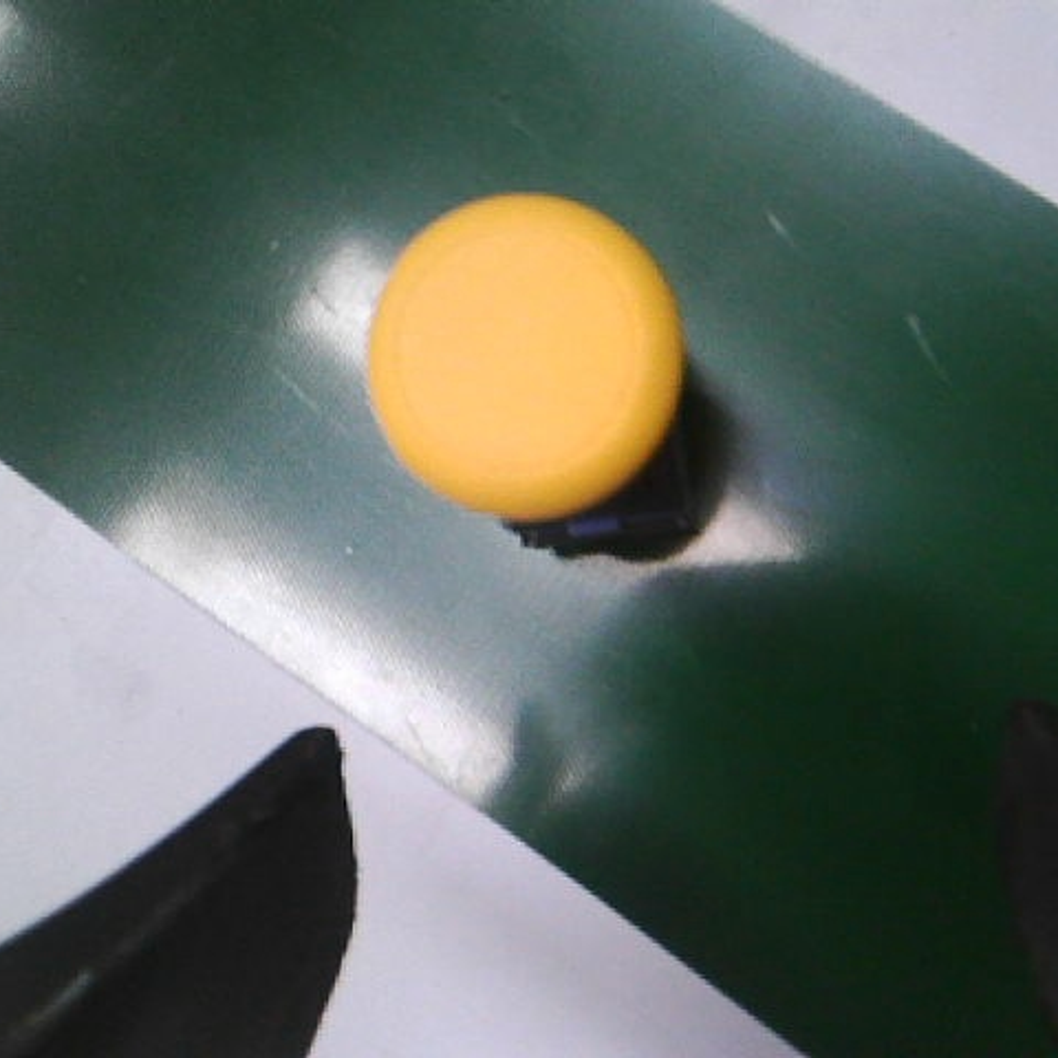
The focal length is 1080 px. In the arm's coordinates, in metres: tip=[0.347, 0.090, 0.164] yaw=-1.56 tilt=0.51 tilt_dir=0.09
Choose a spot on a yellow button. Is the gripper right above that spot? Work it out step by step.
Yellow button: at (525, 331)
Going straight down, the gripper lands at: (707, 745)
Gap right in the image ≈ -0.018 m
Gap up in the image ≈ 0.053 m
Image right, in the arm's axes = (cos(yaw), sin(yaw)) = (cos(-1.56), sin(-1.56)) = (0.011, -1.000)
Image up, in the arm's axes = (-sin(yaw), cos(yaw)) = (1.000, 0.011)
Move = gap right · image right + gap up · image up = -0.018 · (0.011, -1.000) + 0.053 · (1.000, 0.011) = (0.053, 0.019) m
Goal = tip + move = (0.347, 0.090) + (0.053, 0.019) = (0.400, 0.109) m
Distance to move = √(0.053² + 0.019²) = 0.056 m
Lined up (within 0.02 m)? 0.056 ≥ 0.02, so no
